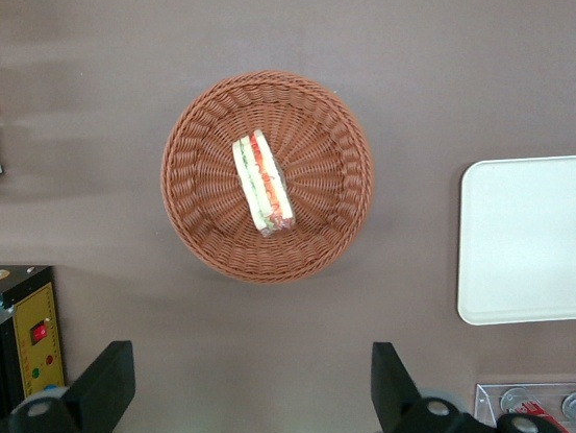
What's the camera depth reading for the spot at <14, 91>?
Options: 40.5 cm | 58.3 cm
58.3 cm
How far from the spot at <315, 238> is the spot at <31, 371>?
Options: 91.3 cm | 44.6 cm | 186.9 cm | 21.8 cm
44.6 cm
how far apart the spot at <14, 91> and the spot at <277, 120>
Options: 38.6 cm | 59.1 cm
38.6 cm
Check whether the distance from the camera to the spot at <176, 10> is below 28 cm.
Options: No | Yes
No
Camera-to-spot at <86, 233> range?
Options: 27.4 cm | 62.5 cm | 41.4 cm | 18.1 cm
62.5 cm
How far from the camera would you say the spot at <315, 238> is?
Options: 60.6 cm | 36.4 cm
60.6 cm
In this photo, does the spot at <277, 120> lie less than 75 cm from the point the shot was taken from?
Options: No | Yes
Yes
